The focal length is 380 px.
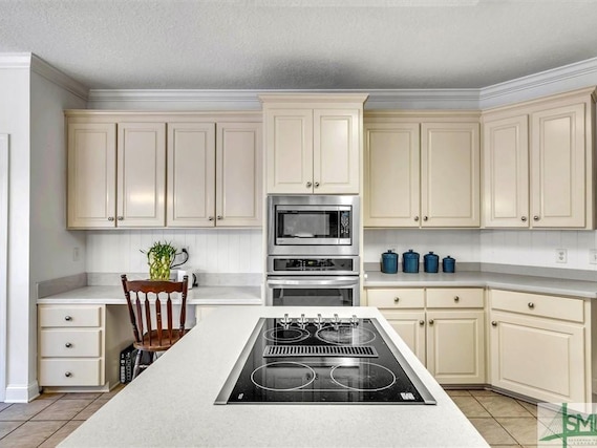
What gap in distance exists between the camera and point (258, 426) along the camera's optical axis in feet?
2.63

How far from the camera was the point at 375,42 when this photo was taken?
8.57 ft

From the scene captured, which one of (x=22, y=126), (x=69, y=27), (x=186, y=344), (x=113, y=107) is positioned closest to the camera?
(x=186, y=344)

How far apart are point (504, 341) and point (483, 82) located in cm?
218

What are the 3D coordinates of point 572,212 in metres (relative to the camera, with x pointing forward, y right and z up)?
(2.74, 2.00, 0.08)

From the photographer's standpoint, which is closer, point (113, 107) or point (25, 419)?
point (25, 419)

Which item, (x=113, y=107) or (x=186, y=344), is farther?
(x=113, y=107)

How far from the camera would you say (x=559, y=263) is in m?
3.06

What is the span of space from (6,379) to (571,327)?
4.05 meters

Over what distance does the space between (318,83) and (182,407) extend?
9.84 feet

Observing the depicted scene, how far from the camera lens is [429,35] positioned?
251cm

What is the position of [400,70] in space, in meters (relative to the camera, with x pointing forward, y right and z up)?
(3.08, 0.83, 1.24)

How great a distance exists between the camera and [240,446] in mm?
731

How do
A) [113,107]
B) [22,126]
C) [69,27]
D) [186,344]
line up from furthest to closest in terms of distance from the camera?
[113,107]
[22,126]
[69,27]
[186,344]

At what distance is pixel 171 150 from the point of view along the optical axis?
3.30m

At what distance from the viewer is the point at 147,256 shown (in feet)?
11.4

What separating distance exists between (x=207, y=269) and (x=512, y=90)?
124 inches

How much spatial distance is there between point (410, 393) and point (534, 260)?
2846 millimetres

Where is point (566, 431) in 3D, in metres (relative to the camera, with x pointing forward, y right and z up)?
(2.40, 1.71, -1.33)

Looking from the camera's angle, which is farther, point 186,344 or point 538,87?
point 538,87

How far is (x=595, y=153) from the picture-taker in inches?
109

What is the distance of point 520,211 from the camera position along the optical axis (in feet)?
9.76

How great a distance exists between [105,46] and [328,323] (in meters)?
2.49
